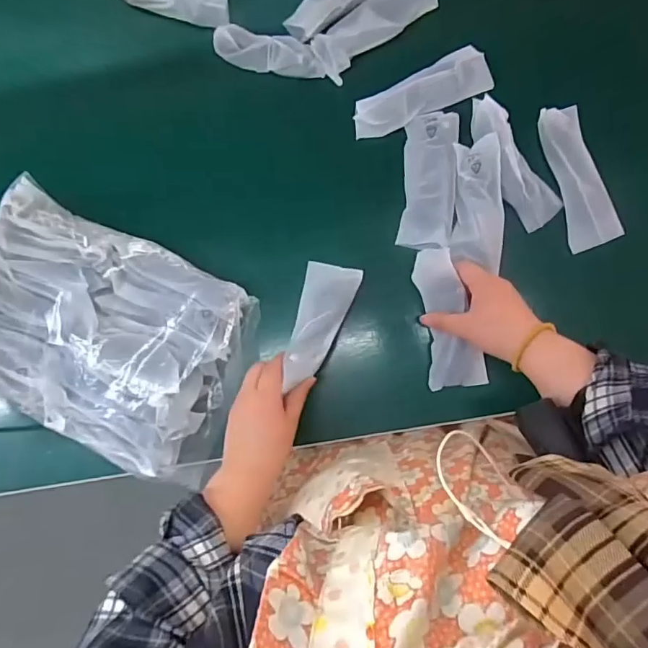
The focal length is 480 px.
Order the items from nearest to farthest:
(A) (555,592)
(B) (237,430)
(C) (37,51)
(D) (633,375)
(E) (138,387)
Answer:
1. (A) (555,592)
2. (D) (633,375)
3. (B) (237,430)
4. (E) (138,387)
5. (C) (37,51)

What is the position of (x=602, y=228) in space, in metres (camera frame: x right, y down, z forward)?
(0.279, -0.096, 0.467)

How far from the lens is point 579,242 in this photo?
0.479 meters

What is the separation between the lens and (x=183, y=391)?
507 mm

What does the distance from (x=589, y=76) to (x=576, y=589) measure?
0.897 m

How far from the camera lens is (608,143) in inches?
31.54

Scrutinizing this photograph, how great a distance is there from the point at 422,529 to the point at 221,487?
0.232m

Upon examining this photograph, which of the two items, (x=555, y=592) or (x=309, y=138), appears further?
(x=309, y=138)

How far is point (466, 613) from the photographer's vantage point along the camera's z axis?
210 millimetres

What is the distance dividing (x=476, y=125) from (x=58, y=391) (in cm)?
50.7

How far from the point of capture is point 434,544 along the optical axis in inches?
8.64

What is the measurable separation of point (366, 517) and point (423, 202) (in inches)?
12.40

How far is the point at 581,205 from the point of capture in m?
0.472

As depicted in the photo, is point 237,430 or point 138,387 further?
point 138,387

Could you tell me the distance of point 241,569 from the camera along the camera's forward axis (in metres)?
0.245

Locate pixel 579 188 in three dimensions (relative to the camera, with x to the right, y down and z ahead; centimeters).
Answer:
(25.9, -13.7, 47.0)

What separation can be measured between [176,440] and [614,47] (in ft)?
2.894

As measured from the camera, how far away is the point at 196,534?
1.233ft

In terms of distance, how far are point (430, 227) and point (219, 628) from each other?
0.399 meters

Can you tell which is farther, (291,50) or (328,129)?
(328,129)

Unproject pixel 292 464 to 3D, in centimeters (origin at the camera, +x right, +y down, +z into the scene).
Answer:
(-3.4, 15.2, 53.4)

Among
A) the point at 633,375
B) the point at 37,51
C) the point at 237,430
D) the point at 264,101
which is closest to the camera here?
the point at 633,375

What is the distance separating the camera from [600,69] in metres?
0.779
